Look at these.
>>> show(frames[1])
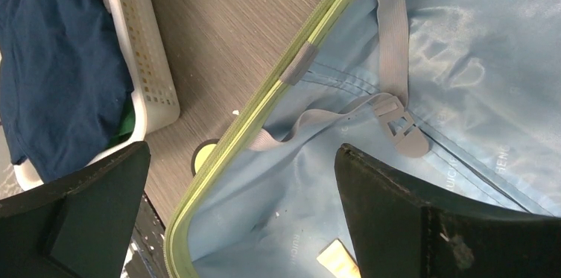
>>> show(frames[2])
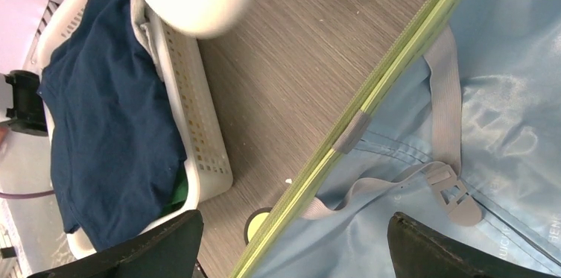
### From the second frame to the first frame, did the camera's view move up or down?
down

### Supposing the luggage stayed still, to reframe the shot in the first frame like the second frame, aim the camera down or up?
up

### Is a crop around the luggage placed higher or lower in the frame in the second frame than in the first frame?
lower

